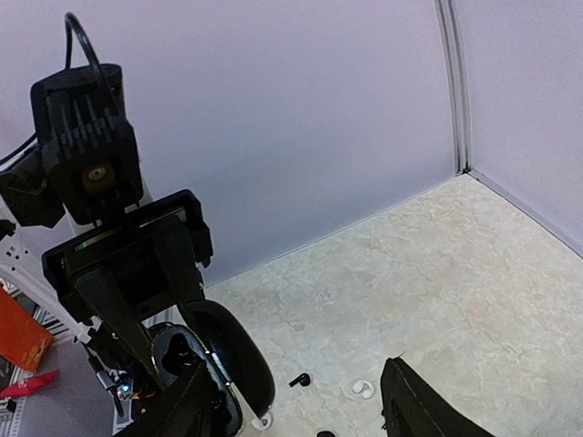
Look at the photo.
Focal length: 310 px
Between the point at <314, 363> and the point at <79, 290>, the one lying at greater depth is the point at <314, 363>.
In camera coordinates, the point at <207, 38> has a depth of 42.9 centimeters.
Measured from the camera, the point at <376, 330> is 41.7 centimeters away.
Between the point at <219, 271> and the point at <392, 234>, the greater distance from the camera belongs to the point at <219, 271>.
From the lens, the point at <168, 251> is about 14.6 centimeters away.
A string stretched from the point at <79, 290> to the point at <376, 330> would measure 39.1 centimeters.
